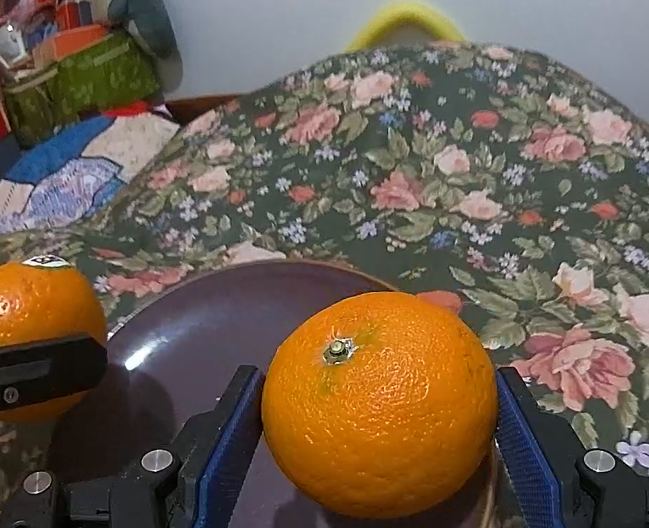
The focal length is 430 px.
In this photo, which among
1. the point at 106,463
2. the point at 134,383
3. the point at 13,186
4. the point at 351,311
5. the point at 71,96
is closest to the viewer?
the point at 351,311

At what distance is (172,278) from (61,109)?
1388 millimetres

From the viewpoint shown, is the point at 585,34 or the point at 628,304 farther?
the point at 585,34

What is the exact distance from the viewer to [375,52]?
1.608 ft

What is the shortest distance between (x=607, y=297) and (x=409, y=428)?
193 millimetres

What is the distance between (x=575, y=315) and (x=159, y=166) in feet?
1.529

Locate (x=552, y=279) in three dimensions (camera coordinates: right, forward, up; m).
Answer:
(0.134, 0.232, -0.009)

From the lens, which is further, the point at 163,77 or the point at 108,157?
the point at 163,77

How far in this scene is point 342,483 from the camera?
88 mm

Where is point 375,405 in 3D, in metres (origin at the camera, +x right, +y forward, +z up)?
(0.011, 0.090, -0.030)

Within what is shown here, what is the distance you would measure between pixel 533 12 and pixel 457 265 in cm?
115.1

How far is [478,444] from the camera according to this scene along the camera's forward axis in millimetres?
92

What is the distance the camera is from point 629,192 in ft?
0.982

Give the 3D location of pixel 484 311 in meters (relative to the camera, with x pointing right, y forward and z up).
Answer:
(0.082, 0.212, -0.024)

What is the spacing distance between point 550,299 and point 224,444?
0.203 m

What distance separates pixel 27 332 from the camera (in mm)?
116

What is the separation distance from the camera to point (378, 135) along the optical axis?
39.3 cm

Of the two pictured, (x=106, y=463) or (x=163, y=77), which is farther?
(x=163, y=77)

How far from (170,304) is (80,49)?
1.429 meters

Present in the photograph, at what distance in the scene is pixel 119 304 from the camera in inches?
9.31

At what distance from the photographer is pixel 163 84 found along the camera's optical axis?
5.136ft

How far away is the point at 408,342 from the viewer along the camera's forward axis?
0.099m

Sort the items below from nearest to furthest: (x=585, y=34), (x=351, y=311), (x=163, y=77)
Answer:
(x=351, y=311) → (x=585, y=34) → (x=163, y=77)
